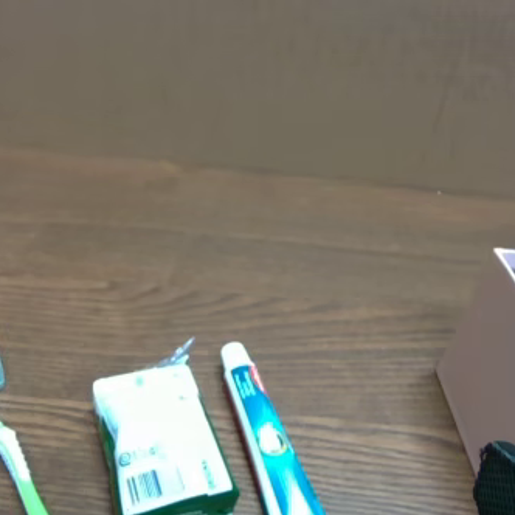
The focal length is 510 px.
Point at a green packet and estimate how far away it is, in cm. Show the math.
Pixel: (176, 494)
Edges: (107, 462), (217, 439)
Span in pixels = sqrt((217 - 107)**2 + (462 - 439)**2) = 112 px
True span ~ 5.4 cm
Depth = focal length * true span / span in pixels = 510 * 5.4 / 112 = 24.6 cm
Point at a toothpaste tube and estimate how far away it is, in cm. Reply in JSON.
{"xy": [279, 475], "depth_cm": 25.6}
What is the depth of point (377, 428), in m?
0.307
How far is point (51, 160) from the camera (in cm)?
56.9
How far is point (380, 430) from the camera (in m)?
0.307
